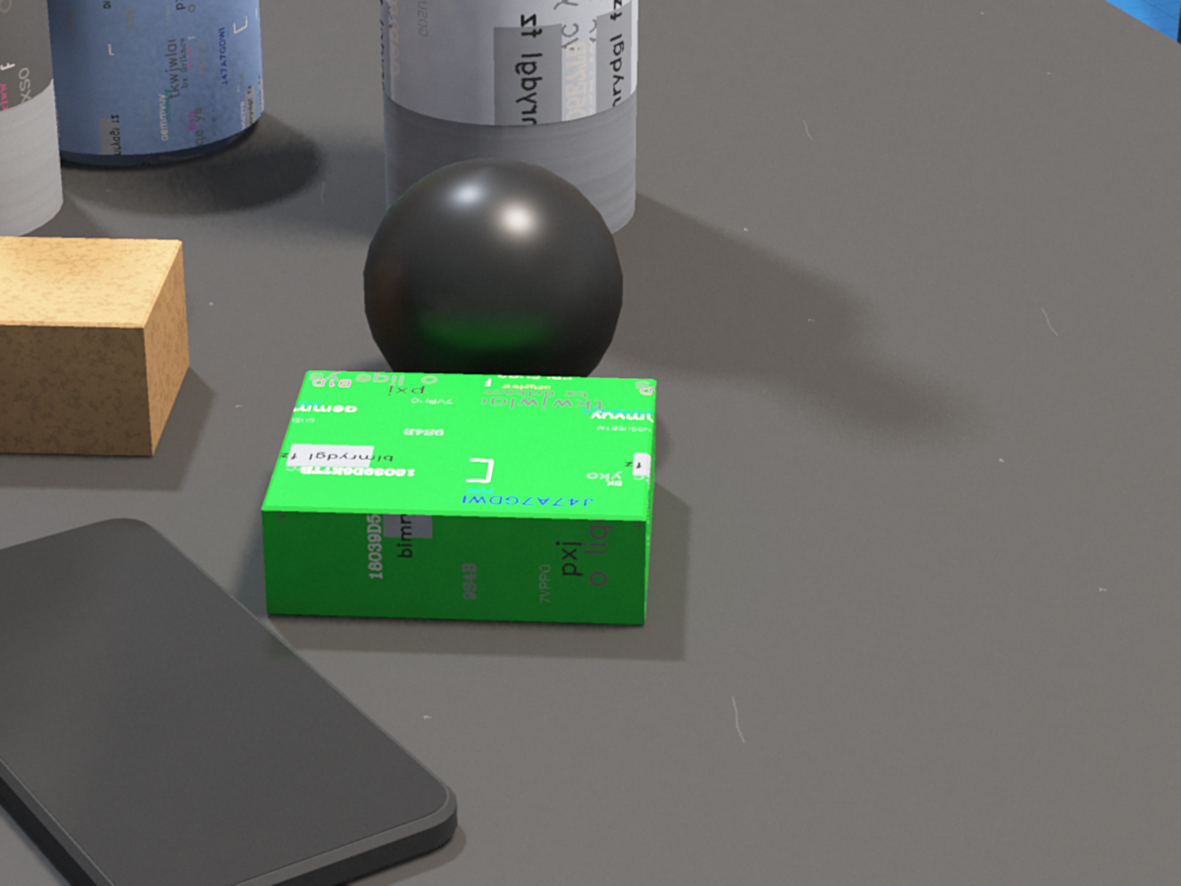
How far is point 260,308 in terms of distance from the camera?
814mm

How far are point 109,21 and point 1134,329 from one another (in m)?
0.324

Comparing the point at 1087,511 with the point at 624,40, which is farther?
the point at 624,40

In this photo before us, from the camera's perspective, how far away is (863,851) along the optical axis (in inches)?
22.65

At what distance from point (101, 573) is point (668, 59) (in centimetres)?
41.0

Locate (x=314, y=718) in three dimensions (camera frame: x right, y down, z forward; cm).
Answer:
(-5.8, 5.7, 60.4)

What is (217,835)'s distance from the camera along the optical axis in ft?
1.853

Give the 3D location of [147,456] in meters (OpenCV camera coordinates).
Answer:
(-0.112, 0.003, 0.730)

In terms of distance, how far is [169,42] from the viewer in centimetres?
89.4

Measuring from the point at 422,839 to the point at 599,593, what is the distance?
3.88 inches

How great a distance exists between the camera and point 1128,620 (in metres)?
0.658

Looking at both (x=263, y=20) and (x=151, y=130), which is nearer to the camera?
(x=151, y=130)

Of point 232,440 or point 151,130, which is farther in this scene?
point 151,130

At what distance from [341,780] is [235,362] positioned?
22.3cm

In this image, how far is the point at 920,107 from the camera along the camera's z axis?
38.02 inches

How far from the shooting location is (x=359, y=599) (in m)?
0.655

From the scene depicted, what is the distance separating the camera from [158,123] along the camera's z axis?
904mm
